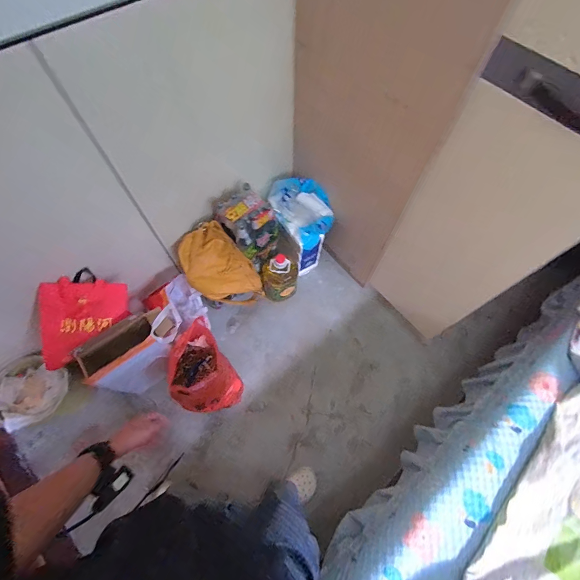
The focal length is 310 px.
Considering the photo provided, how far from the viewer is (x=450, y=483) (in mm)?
814

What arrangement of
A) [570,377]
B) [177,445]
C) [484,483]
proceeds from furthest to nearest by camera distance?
[177,445]
[570,377]
[484,483]

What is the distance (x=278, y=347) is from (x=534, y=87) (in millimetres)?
1266

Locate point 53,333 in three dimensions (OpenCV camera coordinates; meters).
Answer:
(-0.744, 0.137, 0.981)

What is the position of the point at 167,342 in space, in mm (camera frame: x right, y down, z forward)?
(-437, 186, 1115)

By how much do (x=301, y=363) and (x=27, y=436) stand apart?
1.095m

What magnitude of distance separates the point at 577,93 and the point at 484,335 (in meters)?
0.992

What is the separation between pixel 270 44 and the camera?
966 millimetres

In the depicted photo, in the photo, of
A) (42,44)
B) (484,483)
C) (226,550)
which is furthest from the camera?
(484,483)

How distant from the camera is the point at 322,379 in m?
1.388

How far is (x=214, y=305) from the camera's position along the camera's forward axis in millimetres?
1428

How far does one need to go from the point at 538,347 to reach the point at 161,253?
139.6 cm

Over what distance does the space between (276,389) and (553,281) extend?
1226 millimetres

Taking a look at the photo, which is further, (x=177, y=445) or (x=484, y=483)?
(x=177, y=445)

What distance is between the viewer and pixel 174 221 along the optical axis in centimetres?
119.5

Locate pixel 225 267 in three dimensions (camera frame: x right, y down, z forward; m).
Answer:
(-0.262, -0.093, 1.266)

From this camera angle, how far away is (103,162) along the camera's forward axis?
2.892 feet

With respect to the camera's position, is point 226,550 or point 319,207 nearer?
point 226,550

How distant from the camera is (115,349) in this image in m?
1.053

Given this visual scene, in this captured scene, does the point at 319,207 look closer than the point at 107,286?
No

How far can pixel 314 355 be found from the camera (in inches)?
55.25

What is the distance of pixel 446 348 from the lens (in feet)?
4.595

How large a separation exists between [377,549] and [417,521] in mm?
121
